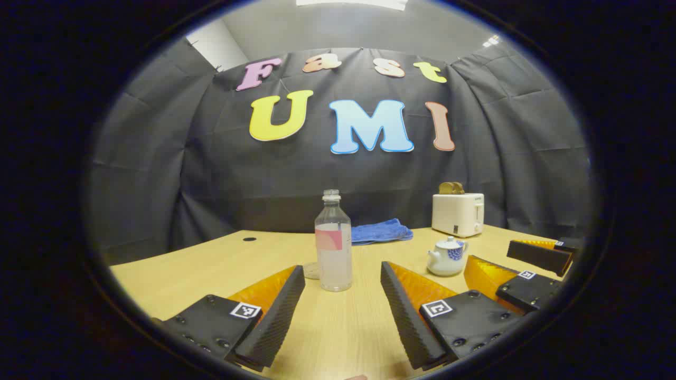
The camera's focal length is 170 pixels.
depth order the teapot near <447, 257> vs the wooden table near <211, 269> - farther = the wooden table
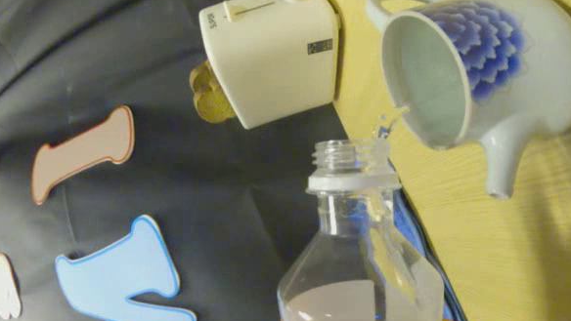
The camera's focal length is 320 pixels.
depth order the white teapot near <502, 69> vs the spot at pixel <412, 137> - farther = the spot at pixel <412, 137>
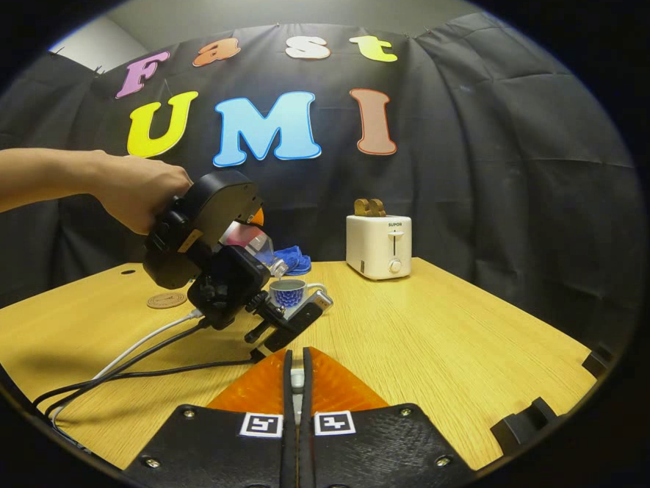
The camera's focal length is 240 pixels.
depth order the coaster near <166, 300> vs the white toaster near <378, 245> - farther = the white toaster
